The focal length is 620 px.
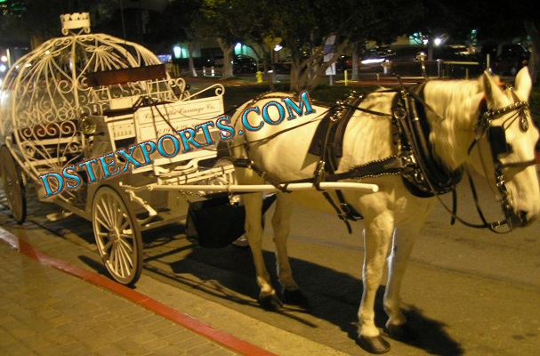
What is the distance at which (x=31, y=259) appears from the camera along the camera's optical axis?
736 centimetres

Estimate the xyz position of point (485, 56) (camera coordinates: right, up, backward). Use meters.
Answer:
(12.70, 7.16, -36.31)

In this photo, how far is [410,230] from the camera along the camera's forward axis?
4.74m

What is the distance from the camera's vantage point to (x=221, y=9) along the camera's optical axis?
20.2 metres

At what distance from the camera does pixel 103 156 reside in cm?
674

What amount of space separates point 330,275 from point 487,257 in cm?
171

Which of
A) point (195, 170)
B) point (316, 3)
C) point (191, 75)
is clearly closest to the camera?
point (195, 170)

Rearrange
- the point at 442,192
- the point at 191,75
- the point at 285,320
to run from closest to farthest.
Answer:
the point at 442,192, the point at 285,320, the point at 191,75

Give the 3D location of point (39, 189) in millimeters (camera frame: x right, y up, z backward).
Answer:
(-2943, -142, -7863)

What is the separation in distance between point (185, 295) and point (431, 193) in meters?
2.84

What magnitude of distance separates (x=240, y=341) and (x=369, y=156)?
1.76m

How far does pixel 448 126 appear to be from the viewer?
404cm

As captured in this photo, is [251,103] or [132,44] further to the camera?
[132,44]

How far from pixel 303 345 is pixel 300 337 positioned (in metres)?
0.16

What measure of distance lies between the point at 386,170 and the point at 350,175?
0.33 meters

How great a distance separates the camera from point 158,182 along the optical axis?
6.38 metres

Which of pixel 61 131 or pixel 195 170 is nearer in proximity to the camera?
pixel 195 170

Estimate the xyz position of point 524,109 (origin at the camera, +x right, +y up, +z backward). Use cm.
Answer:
(152, 41, -367)

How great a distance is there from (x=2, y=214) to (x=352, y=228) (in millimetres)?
5642

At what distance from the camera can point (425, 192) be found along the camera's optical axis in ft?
14.1

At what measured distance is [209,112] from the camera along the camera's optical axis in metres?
7.25

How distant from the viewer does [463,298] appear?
555 centimetres

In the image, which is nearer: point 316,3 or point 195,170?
point 195,170
